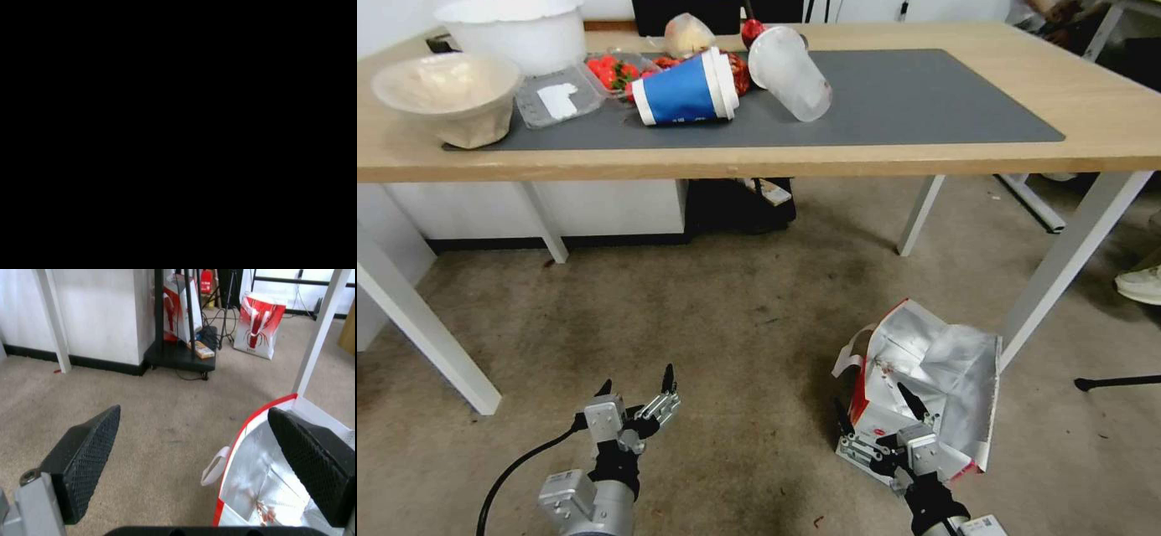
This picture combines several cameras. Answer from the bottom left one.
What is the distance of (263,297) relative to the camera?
4.034 feet

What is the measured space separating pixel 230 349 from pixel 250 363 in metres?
0.221

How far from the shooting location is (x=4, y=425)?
0.700 metres

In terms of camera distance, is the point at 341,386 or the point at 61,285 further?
the point at 341,386

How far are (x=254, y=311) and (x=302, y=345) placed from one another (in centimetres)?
66.9

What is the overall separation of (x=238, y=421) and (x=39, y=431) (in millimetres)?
807

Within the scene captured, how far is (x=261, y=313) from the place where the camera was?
3.981ft

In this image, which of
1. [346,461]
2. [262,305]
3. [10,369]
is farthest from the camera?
[262,305]

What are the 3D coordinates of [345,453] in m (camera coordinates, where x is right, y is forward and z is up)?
(0.072, 0.076, -0.016)

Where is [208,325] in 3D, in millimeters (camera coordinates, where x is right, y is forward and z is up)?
(245, 1448, 474)

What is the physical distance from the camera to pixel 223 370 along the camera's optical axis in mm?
1131

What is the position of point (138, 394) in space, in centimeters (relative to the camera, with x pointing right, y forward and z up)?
(-20.2, 90.0, 3.9)

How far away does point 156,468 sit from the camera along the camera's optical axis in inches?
23.37

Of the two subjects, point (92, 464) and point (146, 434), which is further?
point (146, 434)

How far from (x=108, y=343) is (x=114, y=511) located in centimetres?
71.7

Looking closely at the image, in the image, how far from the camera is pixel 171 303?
1.026 meters

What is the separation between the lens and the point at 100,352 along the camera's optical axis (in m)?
1.015

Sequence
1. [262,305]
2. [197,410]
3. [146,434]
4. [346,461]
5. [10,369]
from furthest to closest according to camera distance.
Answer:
[262,305] > [10,369] > [197,410] > [146,434] > [346,461]

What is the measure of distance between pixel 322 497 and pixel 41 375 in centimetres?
121.7

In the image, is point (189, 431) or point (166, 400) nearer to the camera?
point (189, 431)

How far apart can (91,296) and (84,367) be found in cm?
31.9

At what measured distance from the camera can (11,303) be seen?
999mm

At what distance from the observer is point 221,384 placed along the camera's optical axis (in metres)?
1.003
